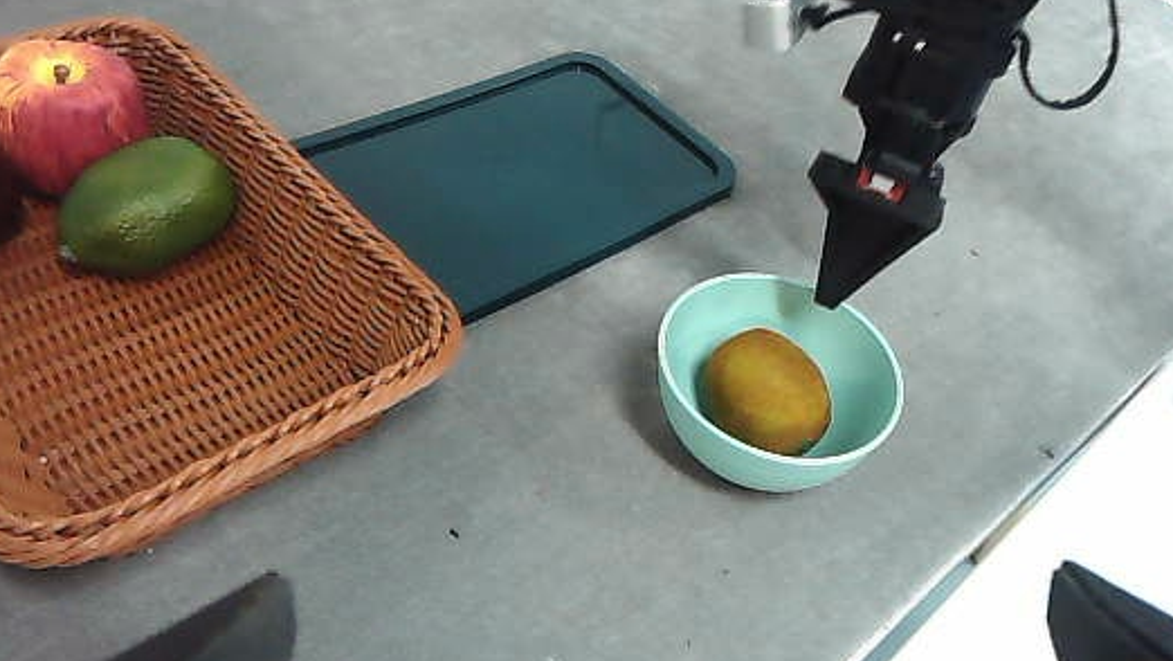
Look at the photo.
1. If you measured both the orange-brown fruit near <769, 390> and the mint-teal bowl near <693, 399>, which would turn out narrower?
The orange-brown fruit.
2. In terms of the image's left and right, which way does the orange-brown fruit near <769, 390> go to reach the dark green rectangular plate near <513, 171>?
Left.
3. Determine if the mint-teal bowl near <693, 399> sits right or left of the dark green rectangular plate near <513, 171> in the picture.
Right.
